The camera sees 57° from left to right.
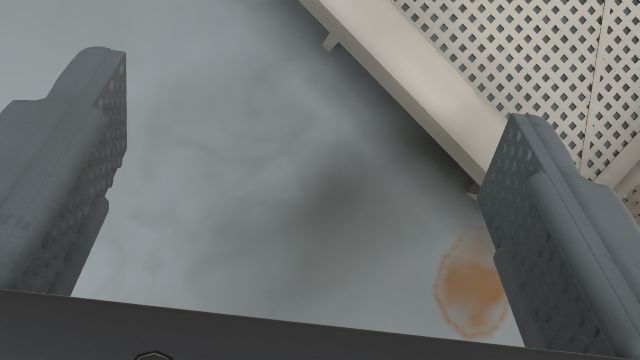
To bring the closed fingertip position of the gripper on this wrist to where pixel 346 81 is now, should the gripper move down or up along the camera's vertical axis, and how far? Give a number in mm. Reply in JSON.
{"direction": "up", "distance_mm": 38}

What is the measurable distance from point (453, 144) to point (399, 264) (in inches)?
4.02

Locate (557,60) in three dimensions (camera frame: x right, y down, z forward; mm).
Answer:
(126, -63, 316)

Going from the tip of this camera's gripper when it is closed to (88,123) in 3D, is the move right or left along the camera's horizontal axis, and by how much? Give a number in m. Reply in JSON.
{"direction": "left", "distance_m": 0.043}

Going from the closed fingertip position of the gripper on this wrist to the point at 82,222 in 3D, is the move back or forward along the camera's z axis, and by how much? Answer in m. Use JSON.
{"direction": "back", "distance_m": 0.031}

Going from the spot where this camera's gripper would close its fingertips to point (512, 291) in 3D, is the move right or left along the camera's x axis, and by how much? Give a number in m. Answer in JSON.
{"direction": "right", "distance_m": 0.043}

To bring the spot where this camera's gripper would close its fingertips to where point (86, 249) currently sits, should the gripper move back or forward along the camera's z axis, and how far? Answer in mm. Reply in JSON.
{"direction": "back", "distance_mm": 35}

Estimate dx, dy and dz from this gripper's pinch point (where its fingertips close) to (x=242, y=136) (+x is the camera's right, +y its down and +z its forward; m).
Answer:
(-0.038, -0.009, 0.146)

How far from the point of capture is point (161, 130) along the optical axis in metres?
0.29

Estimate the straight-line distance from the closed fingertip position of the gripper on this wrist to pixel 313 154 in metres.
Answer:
0.15

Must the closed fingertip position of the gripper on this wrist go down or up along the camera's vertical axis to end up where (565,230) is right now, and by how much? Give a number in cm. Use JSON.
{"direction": "down", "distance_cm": 2.2}

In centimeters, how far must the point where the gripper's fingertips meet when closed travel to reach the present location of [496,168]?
4.8

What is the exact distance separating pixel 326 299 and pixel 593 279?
216 mm

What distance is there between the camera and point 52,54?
0.28 m

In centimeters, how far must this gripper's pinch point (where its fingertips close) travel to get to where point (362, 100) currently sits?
15.7

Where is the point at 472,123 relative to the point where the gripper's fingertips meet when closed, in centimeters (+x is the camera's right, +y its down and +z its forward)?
(5.9, -0.9, 7.2)

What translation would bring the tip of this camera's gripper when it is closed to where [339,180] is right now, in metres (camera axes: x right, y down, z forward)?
(0.011, 0.013, 0.153)

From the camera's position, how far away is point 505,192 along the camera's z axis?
0.482 feet

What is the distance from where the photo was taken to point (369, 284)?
311mm
